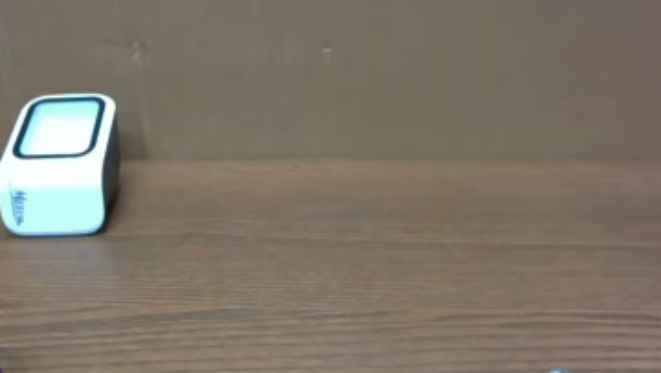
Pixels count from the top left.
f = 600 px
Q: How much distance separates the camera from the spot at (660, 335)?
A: roughly 40.2 cm
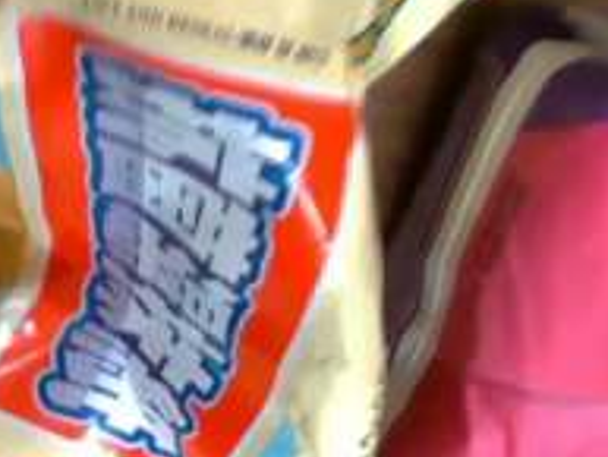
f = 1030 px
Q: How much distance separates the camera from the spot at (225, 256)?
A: roughly 13.6 cm
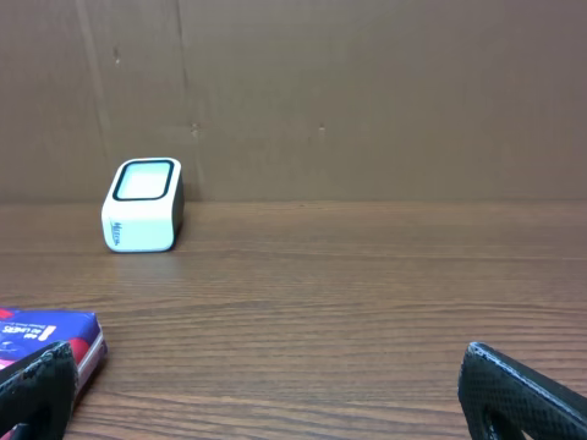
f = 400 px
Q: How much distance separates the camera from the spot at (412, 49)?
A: roughly 54.6 cm
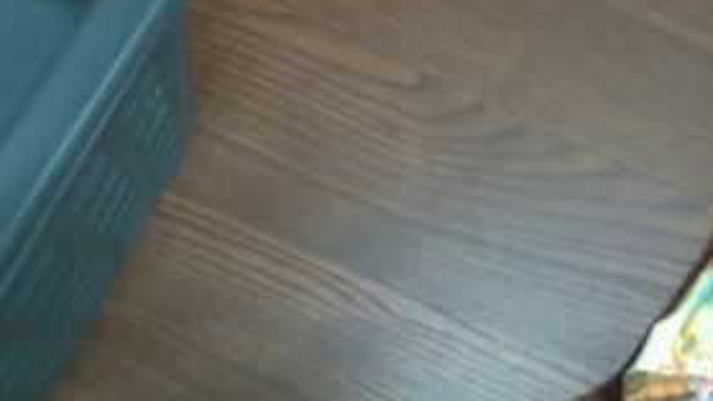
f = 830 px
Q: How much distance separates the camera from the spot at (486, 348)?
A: roughly 46.2 cm
